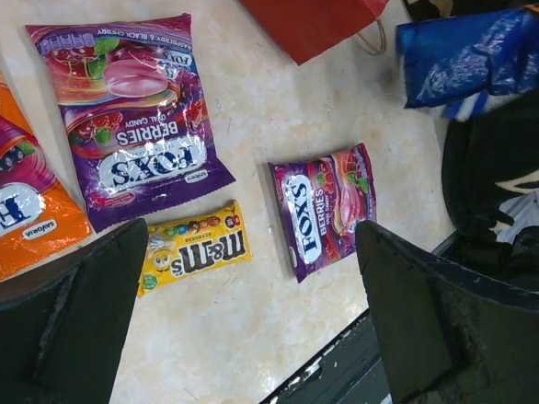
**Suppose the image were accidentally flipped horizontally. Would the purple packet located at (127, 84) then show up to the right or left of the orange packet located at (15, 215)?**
left

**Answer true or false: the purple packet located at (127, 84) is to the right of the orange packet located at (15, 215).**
true

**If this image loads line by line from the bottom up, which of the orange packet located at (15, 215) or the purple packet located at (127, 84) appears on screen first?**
the orange packet

